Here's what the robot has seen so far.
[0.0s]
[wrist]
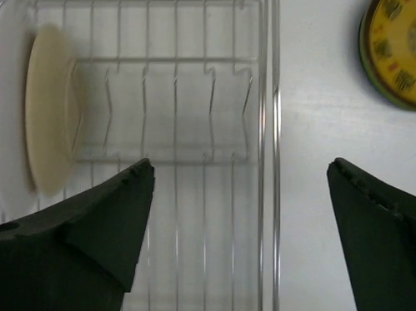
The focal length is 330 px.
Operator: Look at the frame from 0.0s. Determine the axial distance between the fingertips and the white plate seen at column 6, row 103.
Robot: about 0.070 m
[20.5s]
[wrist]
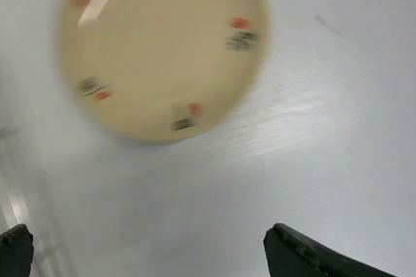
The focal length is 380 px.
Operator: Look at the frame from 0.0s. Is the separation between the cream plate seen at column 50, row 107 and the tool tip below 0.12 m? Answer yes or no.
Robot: no
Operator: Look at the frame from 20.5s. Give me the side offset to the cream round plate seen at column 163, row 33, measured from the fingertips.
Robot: 0.012 m right
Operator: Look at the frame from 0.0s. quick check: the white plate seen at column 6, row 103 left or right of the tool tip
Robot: left
